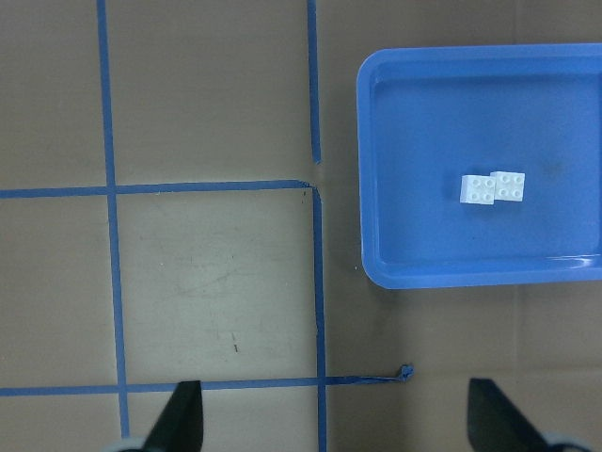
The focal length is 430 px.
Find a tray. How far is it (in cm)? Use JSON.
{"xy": [446, 113], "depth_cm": 51.1}
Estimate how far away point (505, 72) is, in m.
0.505
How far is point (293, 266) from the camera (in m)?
0.521
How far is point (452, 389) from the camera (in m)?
0.534
